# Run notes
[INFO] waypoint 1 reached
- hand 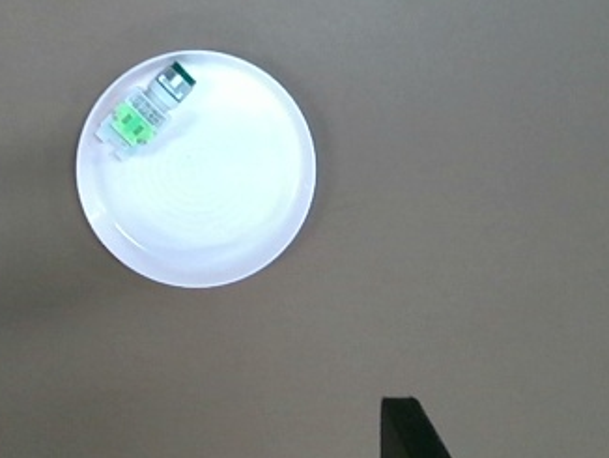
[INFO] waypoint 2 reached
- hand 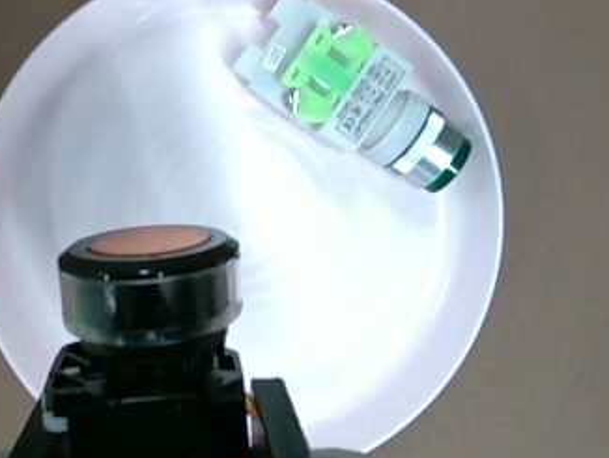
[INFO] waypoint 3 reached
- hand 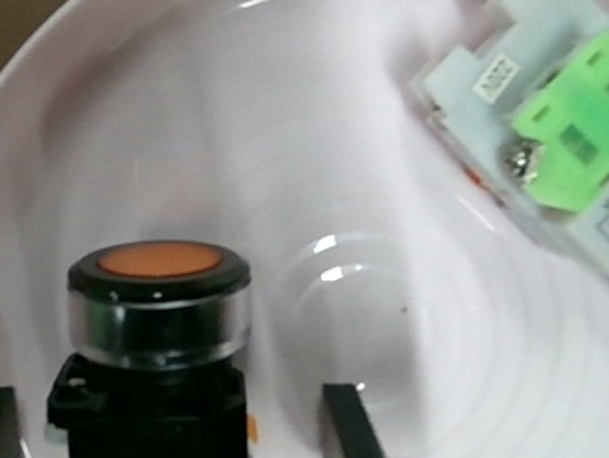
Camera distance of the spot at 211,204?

Around 15.1 centimeters.

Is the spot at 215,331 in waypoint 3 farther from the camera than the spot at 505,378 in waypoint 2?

Nope.

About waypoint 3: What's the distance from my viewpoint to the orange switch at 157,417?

Around 13.0 centimeters.

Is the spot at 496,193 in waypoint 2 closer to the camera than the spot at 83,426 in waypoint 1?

Yep.

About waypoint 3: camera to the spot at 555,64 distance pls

Around 13.6 centimeters.

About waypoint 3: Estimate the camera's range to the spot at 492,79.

Around 13.8 centimeters.

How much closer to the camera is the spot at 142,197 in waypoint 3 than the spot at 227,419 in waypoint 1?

46.8 centimeters.

